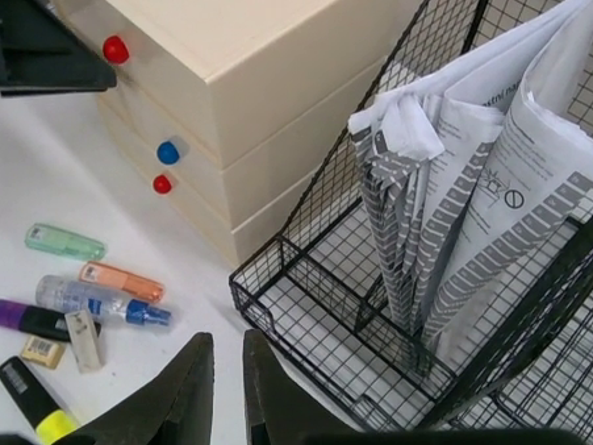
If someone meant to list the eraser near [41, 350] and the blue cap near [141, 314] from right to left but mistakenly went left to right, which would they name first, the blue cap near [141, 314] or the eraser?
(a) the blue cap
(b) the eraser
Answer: b
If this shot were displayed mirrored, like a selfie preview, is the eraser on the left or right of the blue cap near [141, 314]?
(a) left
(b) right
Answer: b
